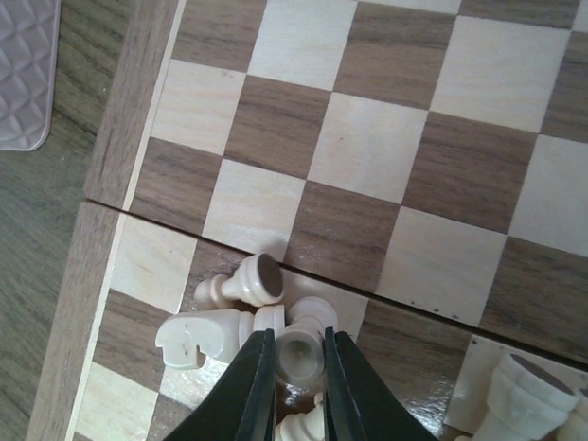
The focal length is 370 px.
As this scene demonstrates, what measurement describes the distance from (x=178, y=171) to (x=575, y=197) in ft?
0.405

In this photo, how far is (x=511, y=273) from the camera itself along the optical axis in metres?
0.105

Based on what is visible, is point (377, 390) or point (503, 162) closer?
point (377, 390)

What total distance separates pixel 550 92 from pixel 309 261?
0.085m

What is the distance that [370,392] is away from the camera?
62 mm

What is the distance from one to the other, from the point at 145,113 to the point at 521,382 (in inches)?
5.66

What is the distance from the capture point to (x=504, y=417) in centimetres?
9.2

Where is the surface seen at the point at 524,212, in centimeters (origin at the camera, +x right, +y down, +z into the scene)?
(6.5, -0.2, 10.4)

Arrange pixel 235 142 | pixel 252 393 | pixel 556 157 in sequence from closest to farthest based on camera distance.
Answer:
pixel 252 393, pixel 556 157, pixel 235 142

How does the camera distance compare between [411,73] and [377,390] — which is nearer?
[377,390]

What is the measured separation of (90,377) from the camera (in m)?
0.141

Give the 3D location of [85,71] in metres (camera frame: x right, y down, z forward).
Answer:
(-0.099, -0.071, 0.174)

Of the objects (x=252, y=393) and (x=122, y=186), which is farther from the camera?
(x=122, y=186)

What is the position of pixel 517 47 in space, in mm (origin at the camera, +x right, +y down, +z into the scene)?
(64, -50, 106)

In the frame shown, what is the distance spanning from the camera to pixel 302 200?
12.0 cm

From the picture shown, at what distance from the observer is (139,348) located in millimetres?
135

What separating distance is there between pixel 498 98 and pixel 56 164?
0.189 meters

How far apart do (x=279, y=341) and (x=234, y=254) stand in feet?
0.146

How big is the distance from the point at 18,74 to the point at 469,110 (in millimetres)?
182

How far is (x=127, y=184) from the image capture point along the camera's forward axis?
5.40 inches

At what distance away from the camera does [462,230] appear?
4.26 inches

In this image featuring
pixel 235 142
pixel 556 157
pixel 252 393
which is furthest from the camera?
pixel 235 142

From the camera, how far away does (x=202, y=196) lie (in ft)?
0.425
